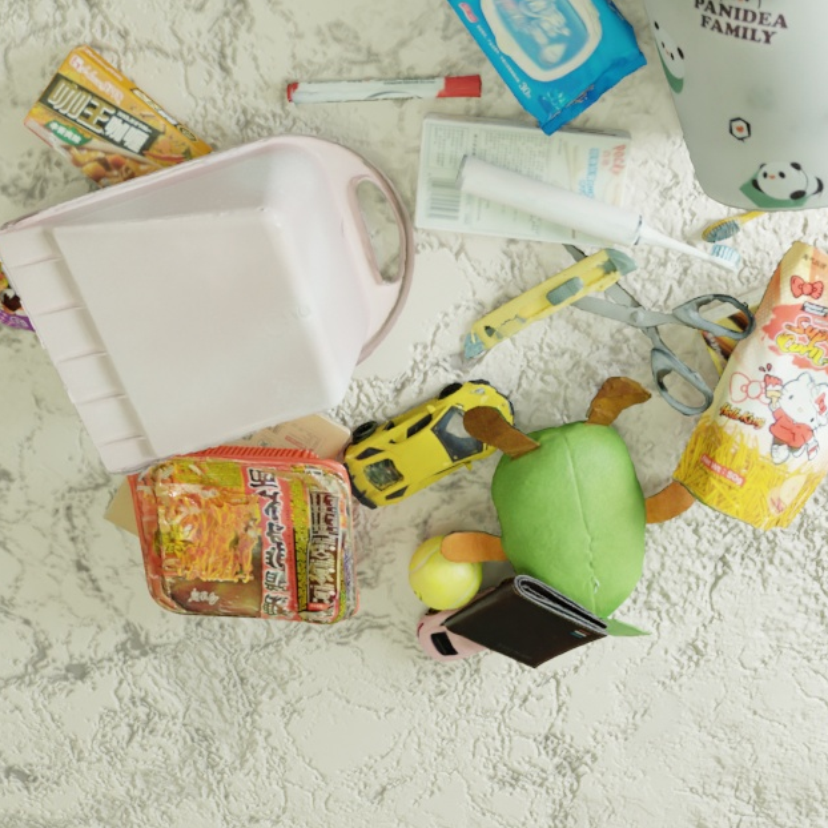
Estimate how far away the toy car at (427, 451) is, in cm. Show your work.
Edge pixels: (349, 476), (510, 404)
Real span ≈ 14.8 cm
Apparent span = √((510 - 349)² + (476 - 404)²) = 176 px
Focal length ≈ 1220 px
Distance from the camera = focal length · real span / apparent span = 1220 · 14.8 / 176 = 102.6 cm
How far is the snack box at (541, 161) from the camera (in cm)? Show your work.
Edge pixels: (417, 170), (625, 192)
Real span ≈ 15.8 cm
Apparent span = √((625 - 417)² + (192 - 170)²) = 209 px
Distance from the camera = focal length · real span / apparent span = 1220 · 15.8 / 209 = 92.2 cm
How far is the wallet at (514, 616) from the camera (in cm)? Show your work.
Edge pixels: (442, 623), (607, 634)
Real span ≈ 14.1 cm
Apparent span = √((607 - 442)² + (634 - 623)²) = 165 px
Distance from the camera = focal length · real span / apparent span = 1220 · 14.1 / 165 = 104.3 cm
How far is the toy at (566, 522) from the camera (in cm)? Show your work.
Edge pixels: (614, 376), (614, 636)
Real span ≈ 21.6 cm
Apparent span = 636 - 376 = 260 px
Distance from the camera = focal length · real span / apparent span = 1220 · 21.6 / 260 = 101.4 cm
